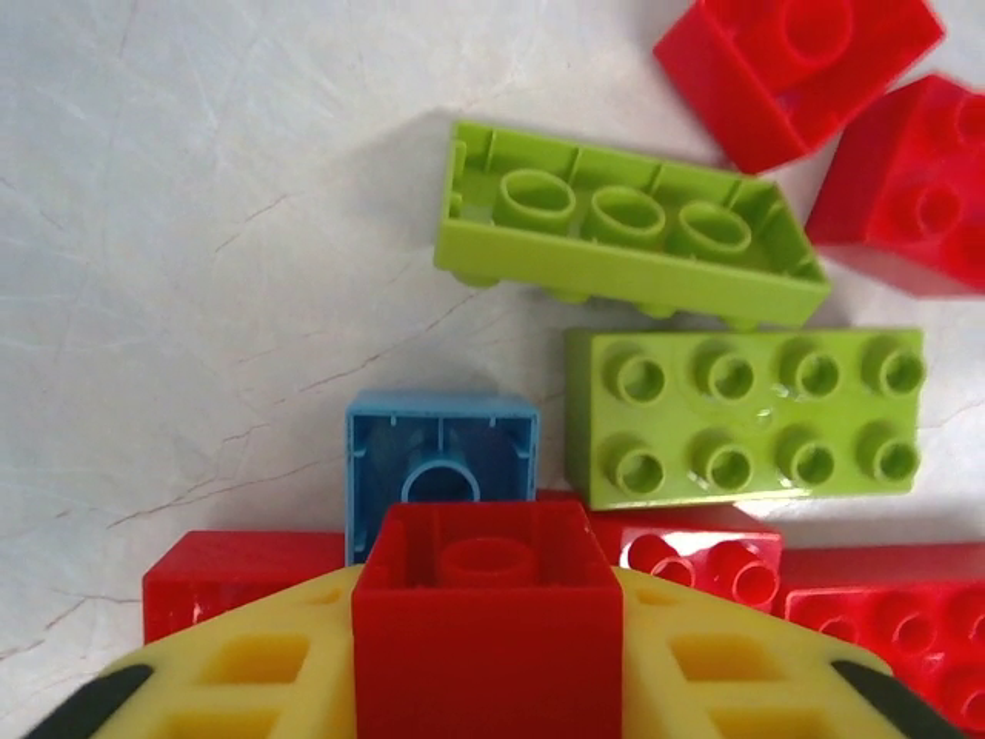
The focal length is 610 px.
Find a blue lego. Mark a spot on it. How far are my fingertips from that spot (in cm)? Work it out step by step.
Where the fingertips would meet: pixel (488, 600), depth ~ 9.3 cm
Blue lego: pixel (444, 454), depth ~ 10.2 cm
Ahead = object depth - fingertip depth = 10.2 - 9.3 = 0.9 cm
Right of the fingertips ~ -0.8 cm
Down from the fingertips ~ -2.1 cm
Straight-line distance = sqrt(ahead**2 + right**2 + down**2) = sqrt(0.9**2 + (-0.8)**2 + (-2.1)**2) = 2.4 cm
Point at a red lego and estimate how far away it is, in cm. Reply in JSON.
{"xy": [490, 608], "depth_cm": 6.7}
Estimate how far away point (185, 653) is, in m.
0.07
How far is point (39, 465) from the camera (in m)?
0.11
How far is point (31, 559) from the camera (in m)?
0.12
